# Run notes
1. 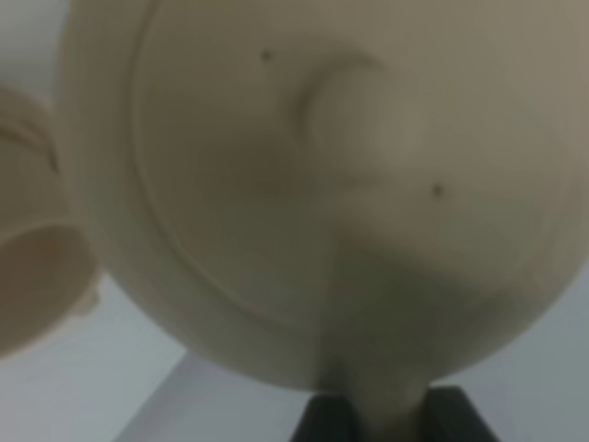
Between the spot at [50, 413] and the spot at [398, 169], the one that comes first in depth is the spot at [398, 169].
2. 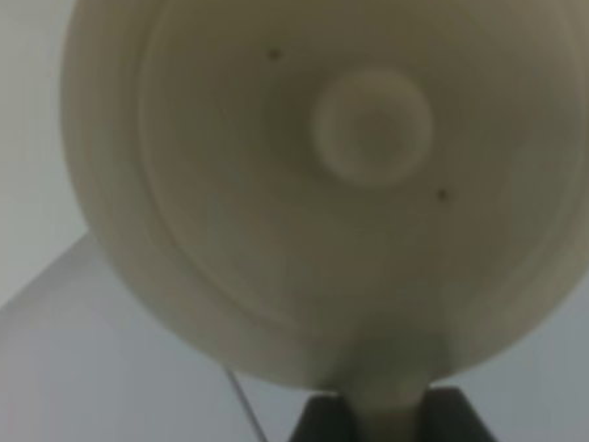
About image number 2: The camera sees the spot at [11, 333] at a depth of 39 centimetres.
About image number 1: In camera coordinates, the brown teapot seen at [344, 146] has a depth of 12 centimetres.
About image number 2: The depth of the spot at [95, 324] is 38 centimetres.
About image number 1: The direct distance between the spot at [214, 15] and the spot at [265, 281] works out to 4 centimetres.
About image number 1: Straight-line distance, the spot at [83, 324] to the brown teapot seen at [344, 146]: 26 centimetres.
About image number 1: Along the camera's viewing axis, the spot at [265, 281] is 12 centimetres out.
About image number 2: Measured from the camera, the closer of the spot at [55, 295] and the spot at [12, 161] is the spot at [12, 161].
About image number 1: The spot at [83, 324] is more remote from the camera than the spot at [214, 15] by 23 centimetres.
